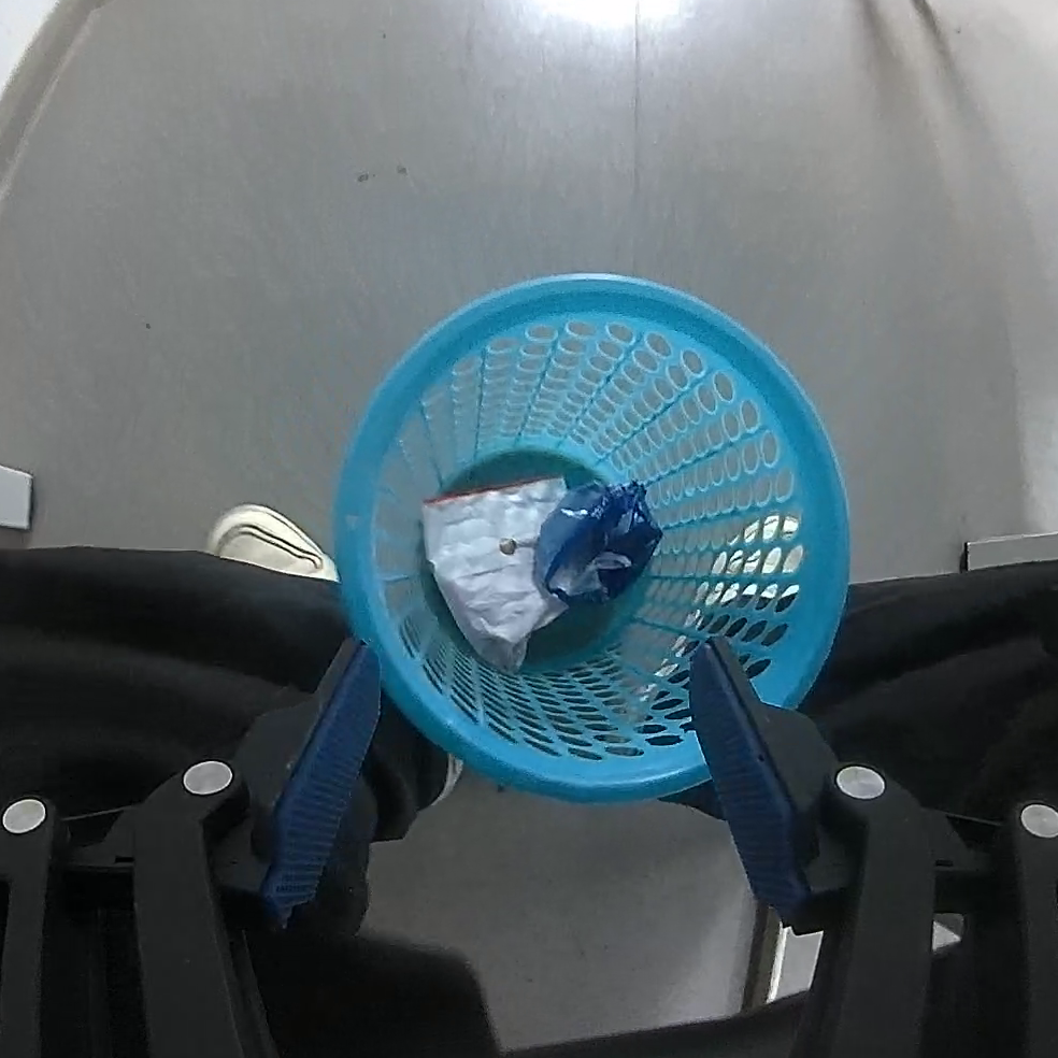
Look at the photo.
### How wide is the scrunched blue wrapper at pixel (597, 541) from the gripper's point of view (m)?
0.098 m

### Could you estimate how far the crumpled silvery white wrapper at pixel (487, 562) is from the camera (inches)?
18.9 in

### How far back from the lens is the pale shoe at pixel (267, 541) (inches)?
18.5 in

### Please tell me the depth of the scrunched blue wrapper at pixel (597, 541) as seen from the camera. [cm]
48.6 cm

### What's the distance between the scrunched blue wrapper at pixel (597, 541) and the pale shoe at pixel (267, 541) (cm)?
24.8 cm

